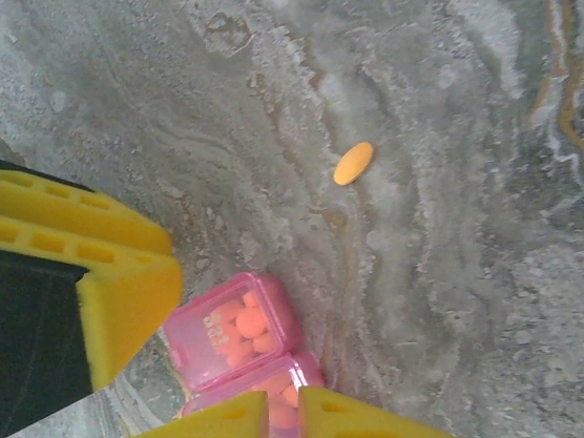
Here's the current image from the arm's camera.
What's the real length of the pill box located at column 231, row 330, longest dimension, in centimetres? About 4.4 centimetres.
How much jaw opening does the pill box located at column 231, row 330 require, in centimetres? About 2.9 centimetres.
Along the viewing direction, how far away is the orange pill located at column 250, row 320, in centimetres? About 12.9 centimetres.
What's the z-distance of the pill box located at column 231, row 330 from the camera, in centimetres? About 13.0 centimetres.
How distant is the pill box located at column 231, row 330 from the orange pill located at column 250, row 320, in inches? About 0.3 inches.
